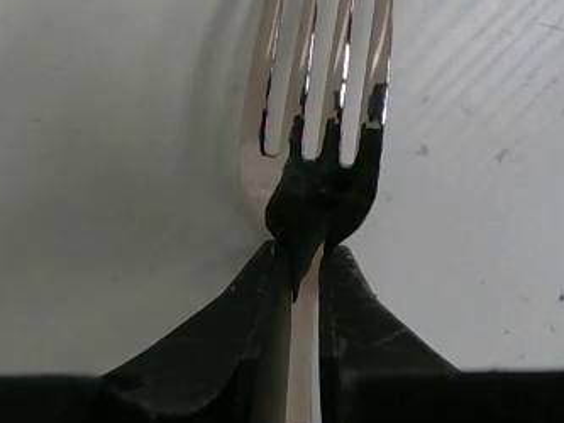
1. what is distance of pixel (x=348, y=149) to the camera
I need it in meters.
That's 0.140 m.
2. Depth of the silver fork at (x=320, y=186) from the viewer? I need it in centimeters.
Maybe 14.1 cm.
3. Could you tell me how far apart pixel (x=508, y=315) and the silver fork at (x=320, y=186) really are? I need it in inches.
Roughly 2.7 in in a straight line.
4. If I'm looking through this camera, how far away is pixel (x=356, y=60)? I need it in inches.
I'd estimate 5.3 in.
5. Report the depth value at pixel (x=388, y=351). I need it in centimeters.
It's about 8.4 cm away.
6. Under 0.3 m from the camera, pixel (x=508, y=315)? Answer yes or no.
Yes
